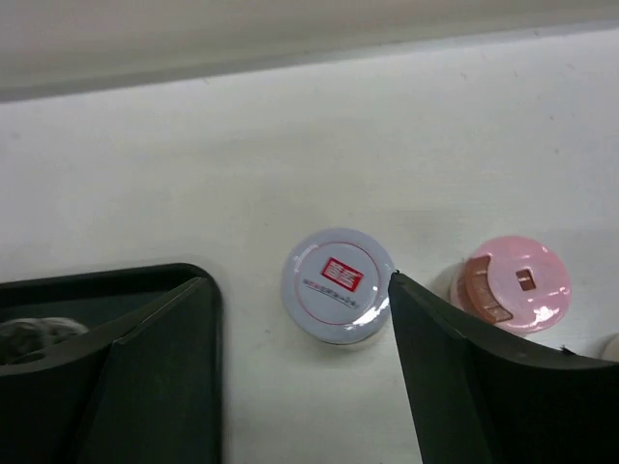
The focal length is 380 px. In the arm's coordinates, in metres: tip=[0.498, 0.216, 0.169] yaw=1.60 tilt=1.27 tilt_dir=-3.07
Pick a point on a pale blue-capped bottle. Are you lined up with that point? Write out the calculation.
Pale blue-capped bottle: pixel (337, 285)
Going straight down, the gripper lands at: (317, 310)
Error right in the picture ≈ 0.010 m
Error up in the picture ≈ 0.012 m
Picture right, in the arm's axes = (cos(yaw), sin(yaw)) = (cos(1.60), sin(1.60)) = (-0.029, 1.000)
Picture up, in the arm's axes = (-sin(yaw), cos(yaw)) = (-1.000, -0.029)
Move = error right × picture right + error up × picture up = 0.010 × (-0.029, 1.000) + 0.012 × (-1.000, -0.029) = (-0.012, 0.010) m
Goal = tip + move = (0.498, 0.216) + (-0.012, 0.010) = (0.486, 0.226) m
Length of the move = √((-0.012)² + 0.010²) = 0.016 m
Lined up (within 0.02 m)? 0.016 < 0.02, so yes
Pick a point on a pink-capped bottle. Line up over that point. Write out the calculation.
Pink-capped bottle: pixel (511, 288)
Going straight down, the gripper lands at: (317, 310)
Error right in the picture ≈ 0.092 m
Error up in the picture ≈ 0.003 m
Picture right, in the arm's axes = (cos(yaw), sin(yaw)) = (cos(1.60), sin(1.60)) = (-0.029, 1.000)
Picture up, in the arm's axes = (-sin(yaw), cos(yaw)) = (-1.000, -0.029)
Move = error right × picture right + error up × picture up = 0.092 × (-0.029, 1.000) + 0.003 × (-1.000, -0.029) = (-0.006, 0.092) m
Goal = tip + move = (0.498, 0.216) + (-0.006, 0.092) = (0.492, 0.308) m
Length of the move = √((-0.006)² + 0.092²) = 0.092 m
Lined up before the move (within 0.02 m)? 0.092 ≥ 0.02, so no
